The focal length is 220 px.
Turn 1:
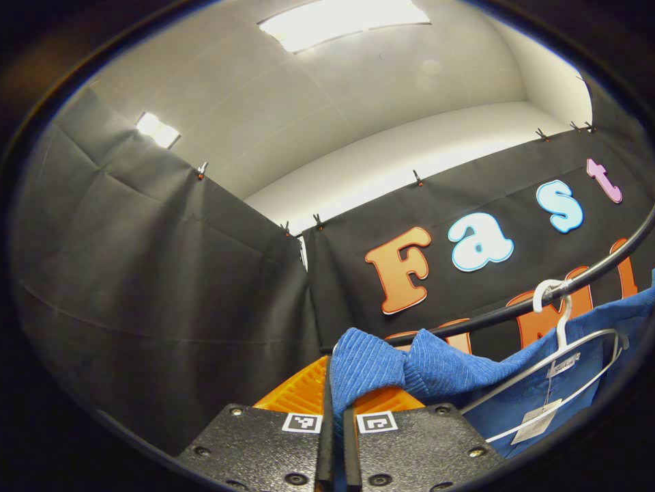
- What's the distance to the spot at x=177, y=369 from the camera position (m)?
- 0.321 m
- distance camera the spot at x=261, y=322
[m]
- 0.649 m
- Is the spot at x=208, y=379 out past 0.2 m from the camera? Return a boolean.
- True
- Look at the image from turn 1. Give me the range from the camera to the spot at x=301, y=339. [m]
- 0.775 m
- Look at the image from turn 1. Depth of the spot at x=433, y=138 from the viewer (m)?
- 1.448 m
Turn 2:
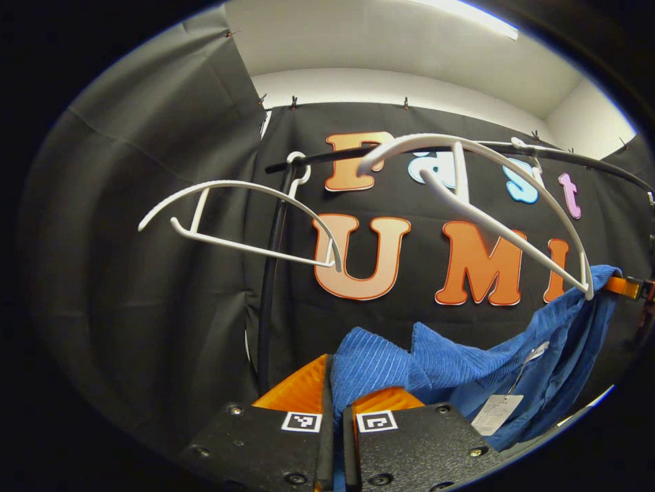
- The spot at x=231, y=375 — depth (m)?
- 0.576 m
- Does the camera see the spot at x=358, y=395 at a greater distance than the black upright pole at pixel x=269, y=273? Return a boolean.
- False
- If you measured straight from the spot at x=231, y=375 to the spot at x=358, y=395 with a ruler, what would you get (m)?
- 0.743 m
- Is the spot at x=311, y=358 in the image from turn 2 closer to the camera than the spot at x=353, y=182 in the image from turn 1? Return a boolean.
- True
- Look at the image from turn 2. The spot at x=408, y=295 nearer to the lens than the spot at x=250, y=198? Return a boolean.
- True
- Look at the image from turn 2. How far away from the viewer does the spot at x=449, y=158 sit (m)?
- 0.682 m
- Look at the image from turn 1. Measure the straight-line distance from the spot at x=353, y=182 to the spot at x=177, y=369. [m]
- 1.710 m
